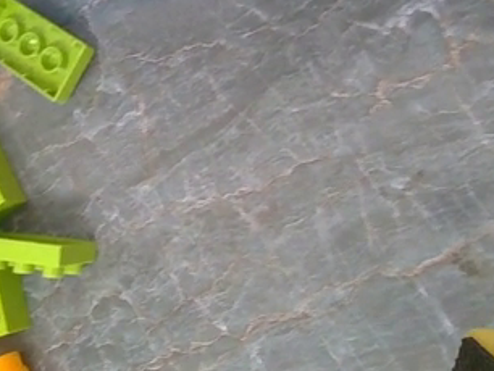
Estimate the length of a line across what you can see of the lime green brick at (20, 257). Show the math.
True size ≈ 1.8 cm
Edge pixels: (19, 274), (23, 233)
Size in pixels = √((23 - 19)² + (274 - 233)²) = 41 px
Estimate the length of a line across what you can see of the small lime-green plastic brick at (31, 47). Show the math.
True size ≈ 3.1 cm
Edge pixels: (16, 73), (48, 21)
Size in pixels = √((48 - 16)² + (73 - 21)²) = 61 px
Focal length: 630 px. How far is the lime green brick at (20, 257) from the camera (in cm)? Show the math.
Depth = focal length × true size / size in pixels = 630 × 1.8 / 41 = 27.7 cm
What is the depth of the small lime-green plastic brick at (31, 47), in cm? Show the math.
Depth = focal length × true size / size in pixels = 630 × 3.1 / 61 = 32.0 cm
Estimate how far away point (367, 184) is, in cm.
25.4
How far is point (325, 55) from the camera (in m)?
0.27
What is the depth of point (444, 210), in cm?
24.1
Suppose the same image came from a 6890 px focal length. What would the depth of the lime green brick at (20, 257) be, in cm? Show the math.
Depth = focal length × true size / size in pixels = 6890 × 1.8 / 41 = 302.5 cm
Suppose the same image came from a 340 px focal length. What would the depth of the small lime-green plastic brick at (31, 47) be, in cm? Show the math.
Depth = focal length × true size / size in pixels = 340 × 3.1 / 61 = 17.3 cm
